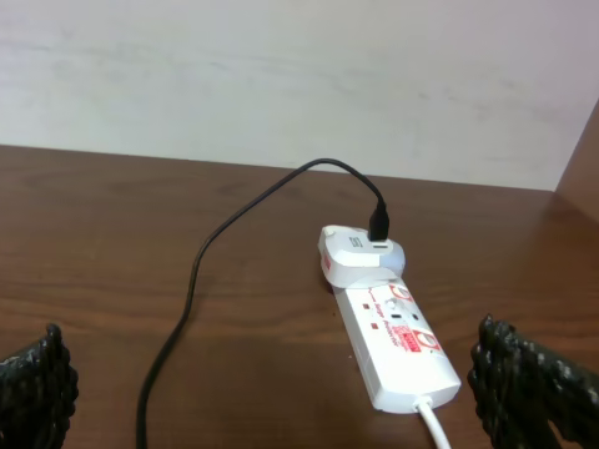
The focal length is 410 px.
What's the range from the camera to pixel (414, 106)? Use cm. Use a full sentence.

Pixel (414, 106) has a depth from the camera of 60.7 cm.

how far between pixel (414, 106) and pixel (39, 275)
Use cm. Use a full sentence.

The vector from pixel (414, 106) to pixel (39, 275) has a length of 52.6 cm.

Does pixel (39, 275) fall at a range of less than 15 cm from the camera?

No.

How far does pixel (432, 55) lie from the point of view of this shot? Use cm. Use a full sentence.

Pixel (432, 55) has a depth from the camera of 57.3 cm.

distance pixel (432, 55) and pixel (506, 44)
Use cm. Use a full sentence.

distance from pixel (432, 55) to pixel (506, 44) is roughly 10.2 cm

